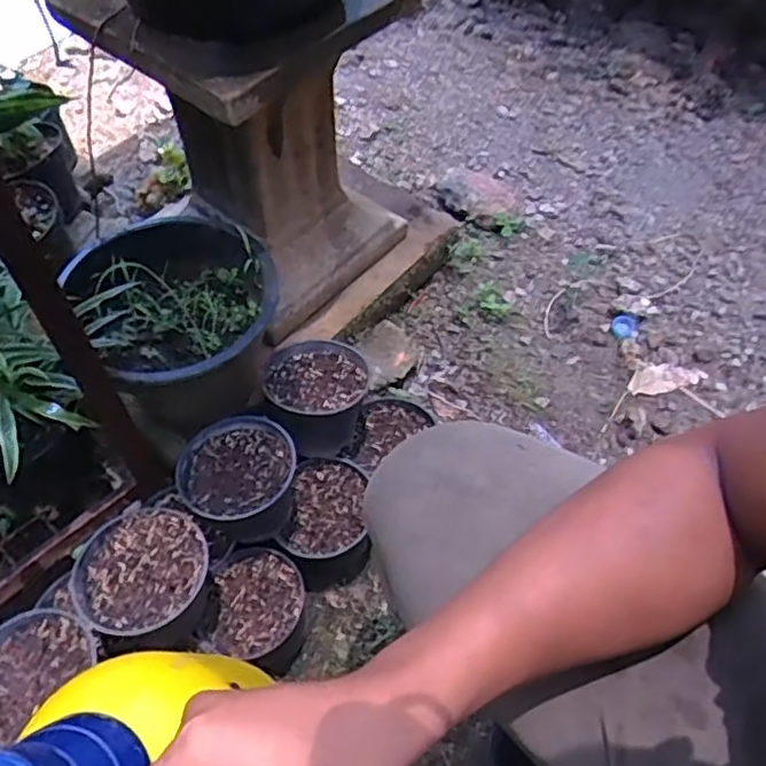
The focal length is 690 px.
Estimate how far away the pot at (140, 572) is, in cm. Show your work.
Endpoints: (140, 507), (140, 650)
Physical span ≈ 14.7 cm
Span in the image = 650 − 507 = 143 px
Distance = focal length × physical span / span in the image = 690 × 14.7 / 143 = 70.9 cm
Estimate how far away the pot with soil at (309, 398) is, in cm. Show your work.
Endpoints: (315, 339), (315, 458)
Physical span ≈ 14.4 cm
Span in the image = 458 − 339 = 119 px
Distance = focal length × physical span / span in the image = 690 × 14.4 / 119 = 83.5 cm
